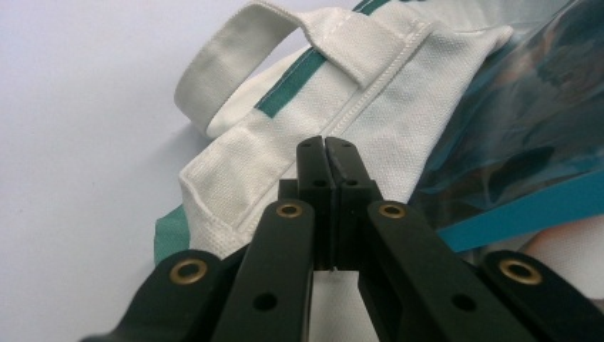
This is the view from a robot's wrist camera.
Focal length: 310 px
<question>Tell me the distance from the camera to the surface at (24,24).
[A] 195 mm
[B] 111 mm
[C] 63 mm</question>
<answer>[A]</answer>
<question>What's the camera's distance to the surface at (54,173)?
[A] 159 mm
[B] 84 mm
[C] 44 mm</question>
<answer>[A]</answer>
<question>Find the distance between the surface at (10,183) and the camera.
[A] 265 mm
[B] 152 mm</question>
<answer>[B]</answer>
